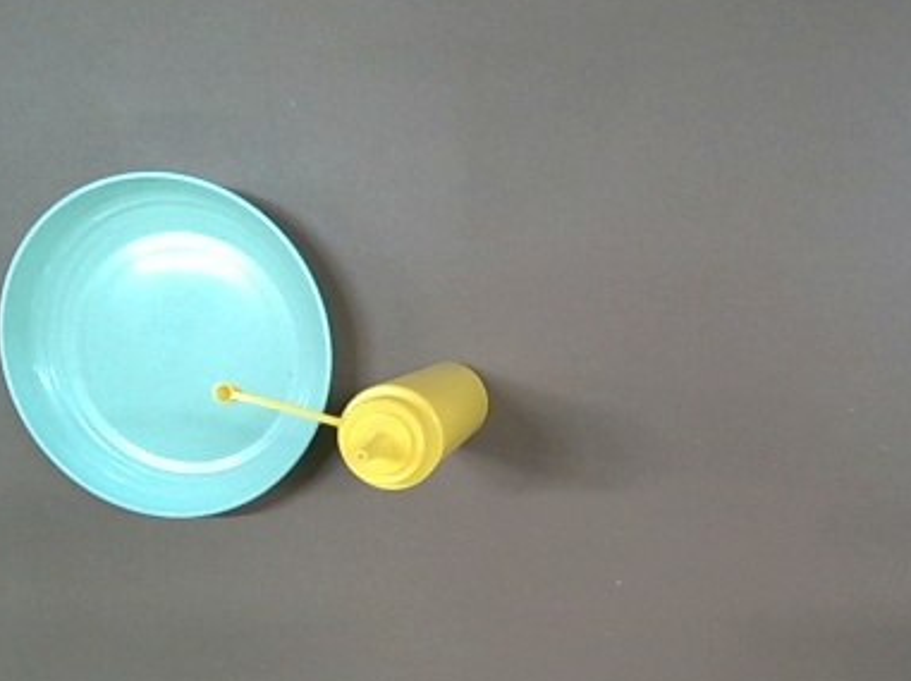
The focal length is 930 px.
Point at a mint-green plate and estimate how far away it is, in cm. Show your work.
Location: (151, 287)
Edge pixels: (40, 220), (288, 468)
Size in pixels = sqrt((288 - 40)^2 + (468 - 220)^2) = 351 px
Actual size: about 19.7 cm
Depth = focal length * actual size / size in pixels = 930 * 19.7 / 351 = 52.2 cm
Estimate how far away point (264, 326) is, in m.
0.543
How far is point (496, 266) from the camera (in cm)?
53.5
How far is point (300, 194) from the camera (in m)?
0.535
